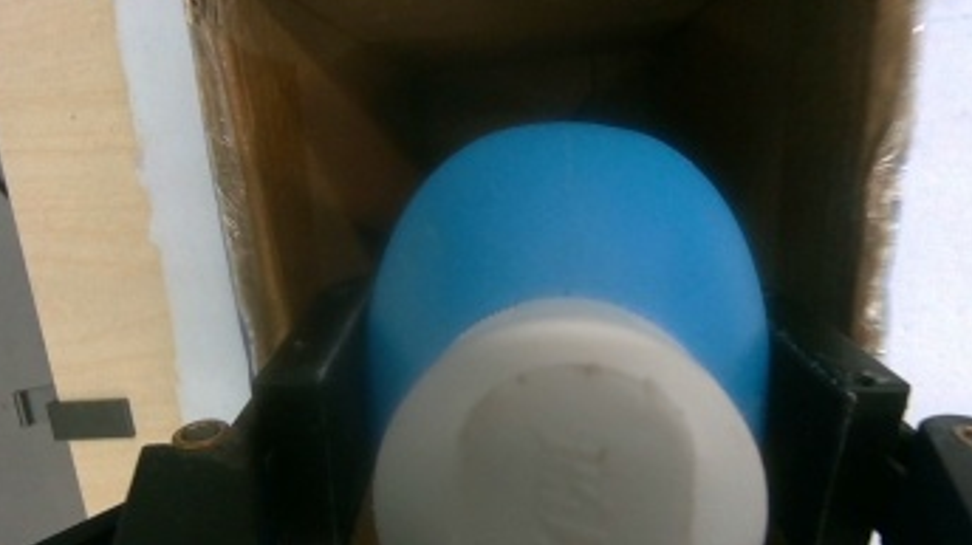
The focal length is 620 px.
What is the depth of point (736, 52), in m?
0.146
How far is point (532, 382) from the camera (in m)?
0.062
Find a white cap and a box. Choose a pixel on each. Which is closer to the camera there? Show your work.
White cap: at (572, 506), depth ≈ 6.3 cm
Box: at (371, 60), depth ≈ 17.0 cm
Depths: 6.3 < 17.0
Closer: white cap
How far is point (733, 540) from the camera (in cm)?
6.4
